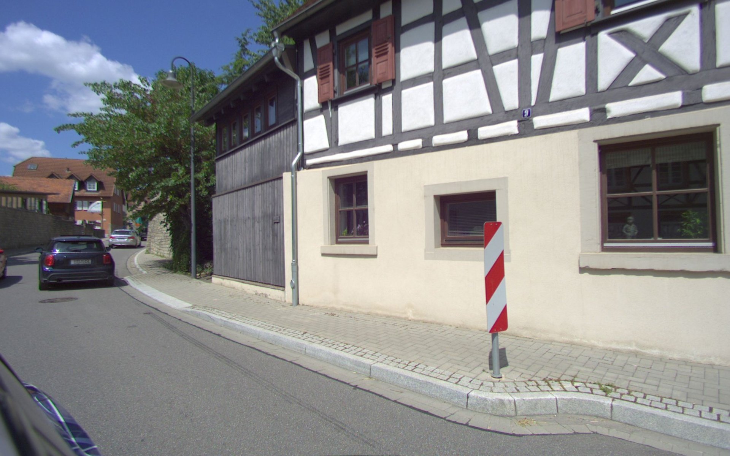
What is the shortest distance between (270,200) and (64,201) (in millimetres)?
44669

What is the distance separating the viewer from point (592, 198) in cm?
420

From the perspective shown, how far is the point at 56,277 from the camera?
9.46 meters

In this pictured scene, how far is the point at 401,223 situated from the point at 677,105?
344cm

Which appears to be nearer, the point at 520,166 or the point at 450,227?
the point at 520,166

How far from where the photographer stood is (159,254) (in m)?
21.1

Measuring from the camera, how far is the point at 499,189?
4804 mm

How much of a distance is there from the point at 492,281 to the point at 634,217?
5.52ft

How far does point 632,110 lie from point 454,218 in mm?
2389

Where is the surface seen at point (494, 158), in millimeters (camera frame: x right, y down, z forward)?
(1732, -848, 4860)

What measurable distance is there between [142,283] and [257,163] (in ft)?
20.4

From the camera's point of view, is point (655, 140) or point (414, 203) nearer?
point (655, 140)

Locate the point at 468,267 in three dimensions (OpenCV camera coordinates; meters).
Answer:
(1.46, 0.53, 5.06)

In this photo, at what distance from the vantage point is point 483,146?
4.99 m

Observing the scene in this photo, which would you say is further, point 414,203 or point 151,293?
point 151,293

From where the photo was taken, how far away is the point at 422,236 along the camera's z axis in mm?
5533

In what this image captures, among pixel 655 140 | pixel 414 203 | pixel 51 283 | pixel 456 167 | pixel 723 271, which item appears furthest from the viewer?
pixel 51 283

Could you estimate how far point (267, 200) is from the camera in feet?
27.0

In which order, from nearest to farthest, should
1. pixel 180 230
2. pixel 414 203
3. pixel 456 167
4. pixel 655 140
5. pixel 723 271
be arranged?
pixel 723 271 < pixel 655 140 < pixel 456 167 < pixel 414 203 < pixel 180 230

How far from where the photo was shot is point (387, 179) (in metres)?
5.97

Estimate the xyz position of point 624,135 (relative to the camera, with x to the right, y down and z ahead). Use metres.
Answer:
(2.84, -0.94, 4.06)

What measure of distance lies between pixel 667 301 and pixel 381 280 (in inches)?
138

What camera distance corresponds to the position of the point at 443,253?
17.4ft
